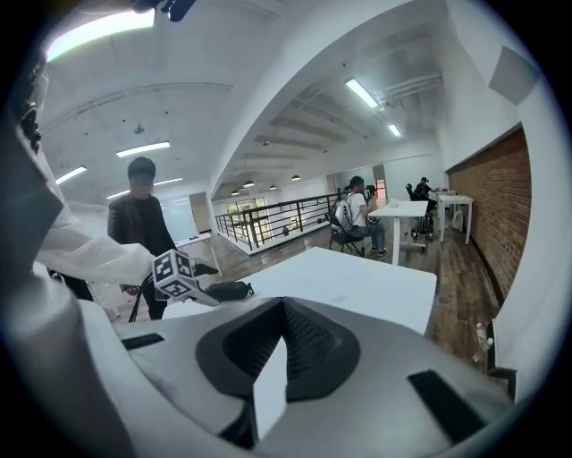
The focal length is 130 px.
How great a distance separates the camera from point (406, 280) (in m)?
0.341

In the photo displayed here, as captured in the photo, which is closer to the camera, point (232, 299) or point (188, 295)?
point (188, 295)

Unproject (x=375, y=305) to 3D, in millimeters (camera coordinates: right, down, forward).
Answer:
(242, 209, 297)

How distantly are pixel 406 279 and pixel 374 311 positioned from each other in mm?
186

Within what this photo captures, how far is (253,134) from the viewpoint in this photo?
1504 mm

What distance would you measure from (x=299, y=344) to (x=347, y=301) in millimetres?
350

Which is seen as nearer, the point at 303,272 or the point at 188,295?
the point at 188,295

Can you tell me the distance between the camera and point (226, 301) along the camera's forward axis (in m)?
0.408

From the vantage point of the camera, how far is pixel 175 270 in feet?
0.688

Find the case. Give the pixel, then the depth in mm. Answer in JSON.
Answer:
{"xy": [227, 289], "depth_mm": 407}

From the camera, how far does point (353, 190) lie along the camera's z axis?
1675mm

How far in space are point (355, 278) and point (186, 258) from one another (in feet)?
1.678

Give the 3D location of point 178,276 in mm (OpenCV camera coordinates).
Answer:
(-206, 93, 209)

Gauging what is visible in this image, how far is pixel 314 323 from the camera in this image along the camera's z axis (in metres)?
0.064

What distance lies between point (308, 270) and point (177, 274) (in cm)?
46.8

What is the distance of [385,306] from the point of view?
0.282 m

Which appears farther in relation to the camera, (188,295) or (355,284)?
(355,284)

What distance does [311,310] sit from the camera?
0.075m
